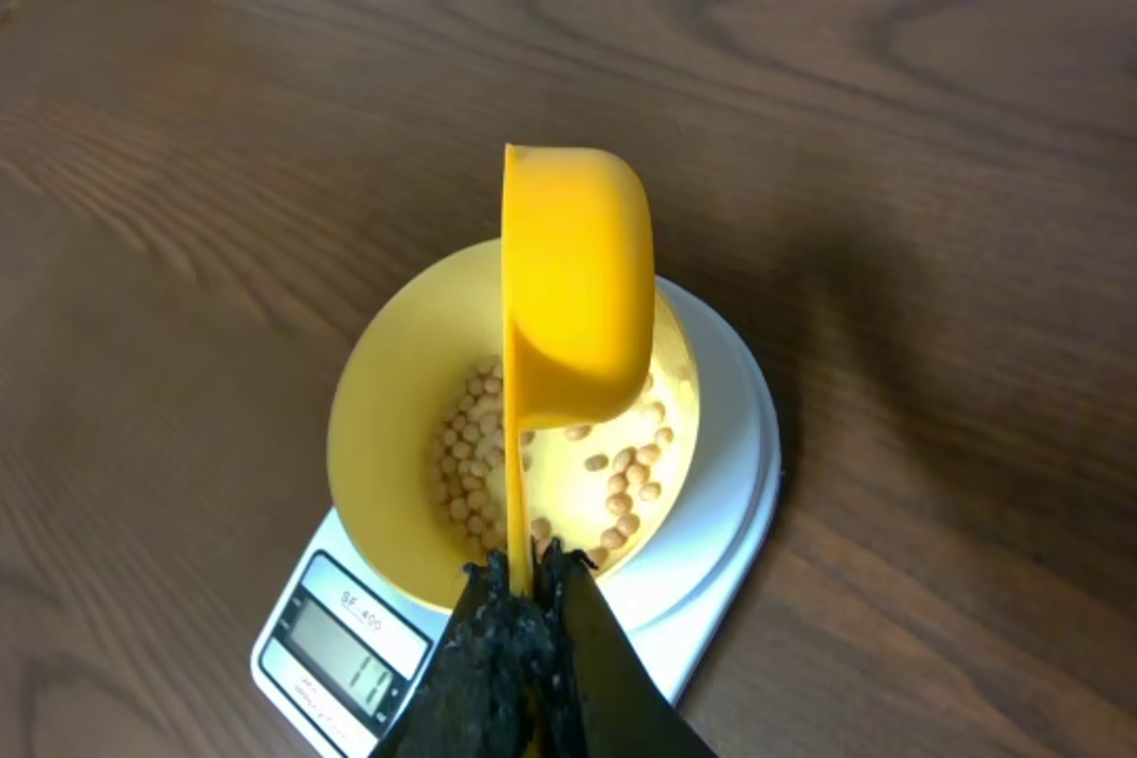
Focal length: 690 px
**Question:** Any idea how wide the yellow scoop is?
**Answer:** around 1.1 inches

**Question:** distance camera the bowl
**Answer:** around 9.7 inches

**Question:** how long is the yellow scoop actually, not in the image
**Answer:** around 2.2 inches

